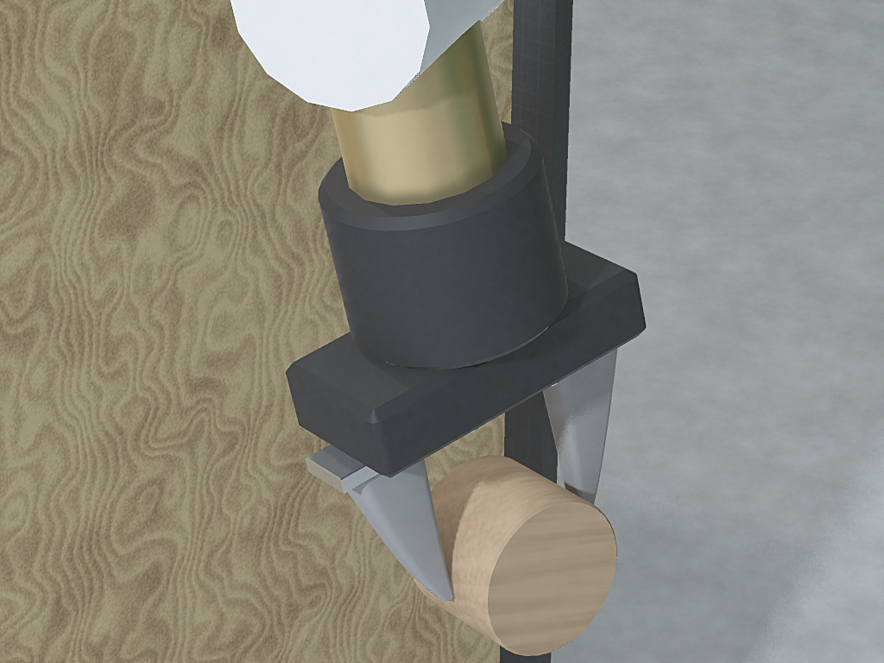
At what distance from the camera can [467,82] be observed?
817 mm

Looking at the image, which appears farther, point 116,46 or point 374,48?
point 116,46

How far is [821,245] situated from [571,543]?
76.01 inches

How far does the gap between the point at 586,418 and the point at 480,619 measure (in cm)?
7.7

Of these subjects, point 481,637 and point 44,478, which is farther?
point 481,637

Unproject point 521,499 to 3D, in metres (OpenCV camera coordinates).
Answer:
(0.027, 0.056, 0.902)

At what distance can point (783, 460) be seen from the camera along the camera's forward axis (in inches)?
96.84

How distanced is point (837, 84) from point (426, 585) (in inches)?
90.64

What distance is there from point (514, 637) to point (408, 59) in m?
0.221

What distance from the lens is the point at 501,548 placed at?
0.890 meters

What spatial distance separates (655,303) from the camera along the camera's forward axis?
8.852ft

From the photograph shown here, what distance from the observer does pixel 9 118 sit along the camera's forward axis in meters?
1.092

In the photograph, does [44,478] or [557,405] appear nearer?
[557,405]

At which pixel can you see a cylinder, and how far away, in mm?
(521, 554), 896 mm

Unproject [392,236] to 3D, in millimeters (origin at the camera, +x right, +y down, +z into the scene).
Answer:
(-15, -29, 825)

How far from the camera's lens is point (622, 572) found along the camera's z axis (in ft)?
7.585

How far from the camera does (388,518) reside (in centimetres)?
87.6

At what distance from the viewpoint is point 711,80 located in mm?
3131
